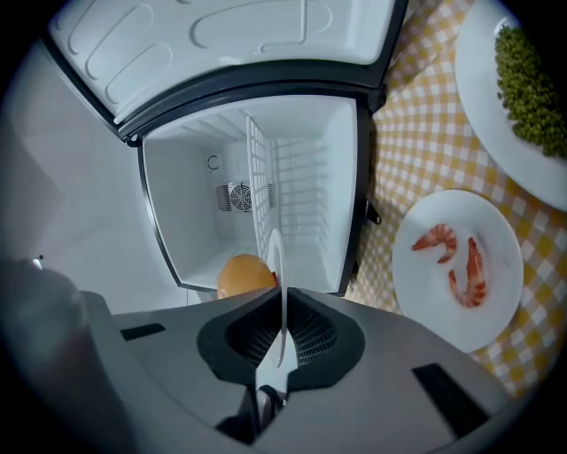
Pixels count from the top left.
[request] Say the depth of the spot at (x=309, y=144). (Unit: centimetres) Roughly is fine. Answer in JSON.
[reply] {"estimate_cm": 36}
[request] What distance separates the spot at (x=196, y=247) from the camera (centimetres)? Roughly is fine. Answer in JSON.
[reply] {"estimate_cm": 38}
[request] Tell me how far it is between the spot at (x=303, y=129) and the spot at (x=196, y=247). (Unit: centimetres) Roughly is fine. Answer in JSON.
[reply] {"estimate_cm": 46}
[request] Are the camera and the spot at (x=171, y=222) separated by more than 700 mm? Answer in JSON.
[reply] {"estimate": false}
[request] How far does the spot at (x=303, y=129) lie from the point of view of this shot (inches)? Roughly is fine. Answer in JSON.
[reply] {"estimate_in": 11}
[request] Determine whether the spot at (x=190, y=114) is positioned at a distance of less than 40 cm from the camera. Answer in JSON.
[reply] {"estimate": true}
